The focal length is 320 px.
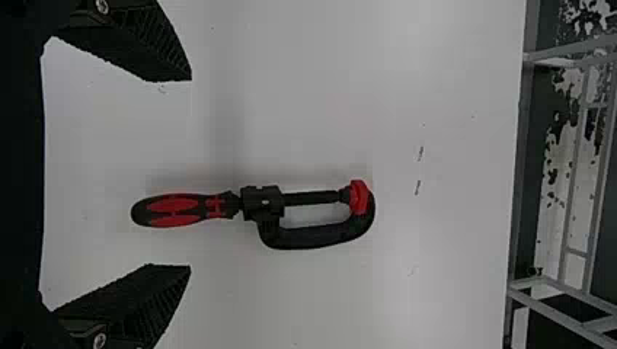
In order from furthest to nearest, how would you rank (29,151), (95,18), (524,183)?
(524,183) → (95,18) → (29,151)

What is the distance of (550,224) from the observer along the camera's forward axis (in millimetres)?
1513

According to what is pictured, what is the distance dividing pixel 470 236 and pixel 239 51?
1.058 ft

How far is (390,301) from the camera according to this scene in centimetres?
34.5

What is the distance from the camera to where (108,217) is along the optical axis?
24.6 centimetres

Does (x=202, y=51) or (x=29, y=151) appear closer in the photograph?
(x=29, y=151)

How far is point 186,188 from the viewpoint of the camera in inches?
10.35

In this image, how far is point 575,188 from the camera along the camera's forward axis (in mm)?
1501

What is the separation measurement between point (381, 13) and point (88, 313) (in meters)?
0.315

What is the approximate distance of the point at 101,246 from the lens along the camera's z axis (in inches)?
9.74

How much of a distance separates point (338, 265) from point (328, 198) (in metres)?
0.083

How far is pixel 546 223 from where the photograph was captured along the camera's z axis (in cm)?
150.2

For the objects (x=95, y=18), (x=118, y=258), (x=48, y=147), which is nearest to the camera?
(x=95, y=18)

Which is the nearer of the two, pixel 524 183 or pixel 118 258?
pixel 118 258

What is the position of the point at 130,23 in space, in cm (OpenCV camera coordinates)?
(-8.5, -7.1, 14.8)

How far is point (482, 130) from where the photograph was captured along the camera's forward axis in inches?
13.95

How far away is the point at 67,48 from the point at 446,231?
0.388 m

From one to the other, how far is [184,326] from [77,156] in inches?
6.54

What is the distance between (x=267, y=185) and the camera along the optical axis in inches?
11.20

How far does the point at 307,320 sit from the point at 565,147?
169.3 centimetres

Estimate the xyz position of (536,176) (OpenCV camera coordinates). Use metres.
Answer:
(1.046, 0.017, 1.439)

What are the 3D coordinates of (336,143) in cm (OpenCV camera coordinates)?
(2.7, -2.8, 30.1)

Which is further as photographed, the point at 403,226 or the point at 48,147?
the point at 403,226
